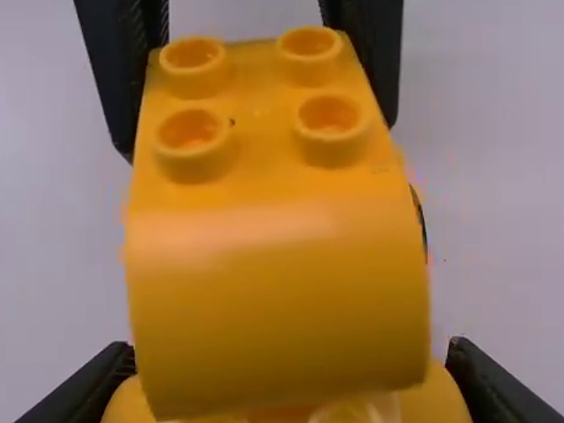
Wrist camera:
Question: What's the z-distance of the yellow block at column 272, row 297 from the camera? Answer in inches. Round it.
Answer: about 2 inches

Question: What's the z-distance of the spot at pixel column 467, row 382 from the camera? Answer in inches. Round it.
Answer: about 3 inches

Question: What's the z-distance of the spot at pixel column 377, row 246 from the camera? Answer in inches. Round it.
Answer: about 2 inches

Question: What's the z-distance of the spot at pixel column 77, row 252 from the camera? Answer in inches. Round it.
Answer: about 5 inches

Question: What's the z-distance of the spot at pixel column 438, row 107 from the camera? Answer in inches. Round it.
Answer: about 6 inches

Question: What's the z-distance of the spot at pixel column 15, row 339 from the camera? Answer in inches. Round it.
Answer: about 5 inches

